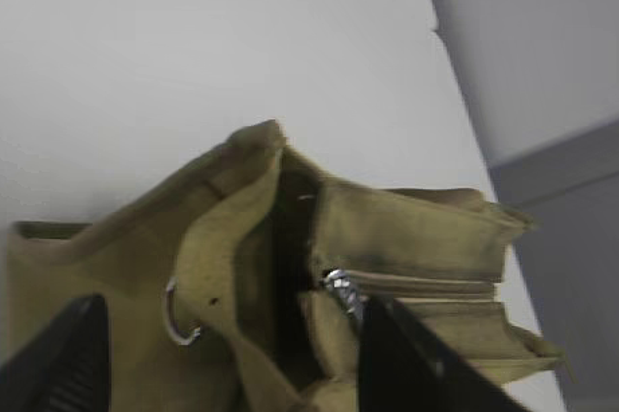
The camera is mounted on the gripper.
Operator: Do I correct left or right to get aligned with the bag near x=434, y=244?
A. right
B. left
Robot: A
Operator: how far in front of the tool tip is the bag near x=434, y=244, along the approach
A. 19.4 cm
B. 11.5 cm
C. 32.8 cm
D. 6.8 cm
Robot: A
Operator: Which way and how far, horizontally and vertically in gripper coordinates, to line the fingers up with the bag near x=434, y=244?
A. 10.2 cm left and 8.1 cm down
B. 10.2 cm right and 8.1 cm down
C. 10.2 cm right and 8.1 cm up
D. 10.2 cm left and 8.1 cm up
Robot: B
